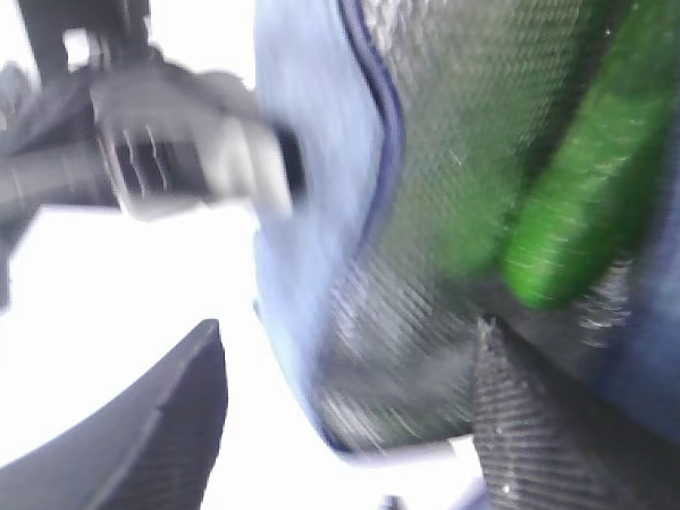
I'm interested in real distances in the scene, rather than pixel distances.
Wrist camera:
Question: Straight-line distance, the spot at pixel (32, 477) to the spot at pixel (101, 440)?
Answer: In the real scene, the spot at pixel (32, 477) and the spot at pixel (101, 440) are separated by 1 centimeter, point to point.

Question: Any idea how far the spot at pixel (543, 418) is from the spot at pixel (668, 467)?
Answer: A straight line from the spot at pixel (543, 418) to the spot at pixel (668, 467) would be 2 centimeters long.

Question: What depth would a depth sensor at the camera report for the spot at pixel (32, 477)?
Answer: Relative to the camera, the spot at pixel (32, 477) sits at a depth of 7 centimeters.

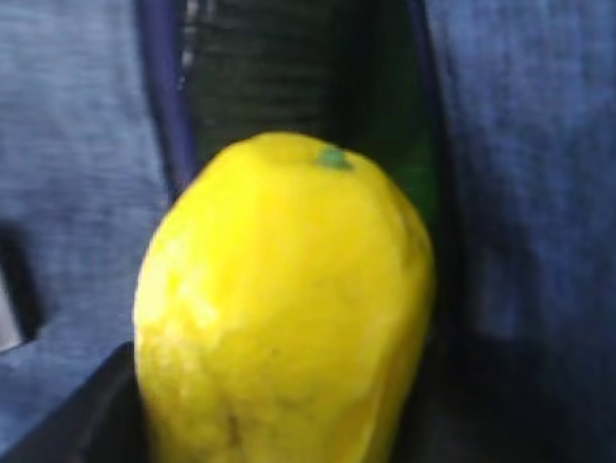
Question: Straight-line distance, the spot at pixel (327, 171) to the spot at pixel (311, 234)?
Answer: In the real scene, the spot at pixel (327, 171) and the spot at pixel (311, 234) are separated by 1 centimeter, point to point.

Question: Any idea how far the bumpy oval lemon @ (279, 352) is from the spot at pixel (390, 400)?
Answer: A straight line from the bumpy oval lemon @ (279, 352) to the spot at pixel (390, 400) would be 2 centimeters long.

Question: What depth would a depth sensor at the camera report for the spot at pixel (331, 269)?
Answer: Relative to the camera, the spot at pixel (331, 269) sits at a depth of 9 centimeters.

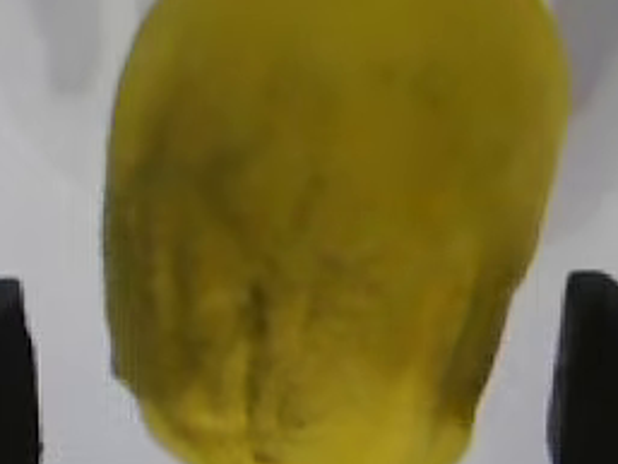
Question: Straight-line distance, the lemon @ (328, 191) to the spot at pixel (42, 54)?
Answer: In the real scene, the lemon @ (328, 191) and the spot at pixel (42, 54) are separated by 6 centimeters, point to point.

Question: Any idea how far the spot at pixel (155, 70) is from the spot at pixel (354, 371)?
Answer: A straight line from the spot at pixel (155, 70) to the spot at pixel (354, 371) would be 3 centimeters long.

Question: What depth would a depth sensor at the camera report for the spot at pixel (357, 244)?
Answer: Relative to the camera, the spot at pixel (357, 244) sits at a depth of 10 centimeters.

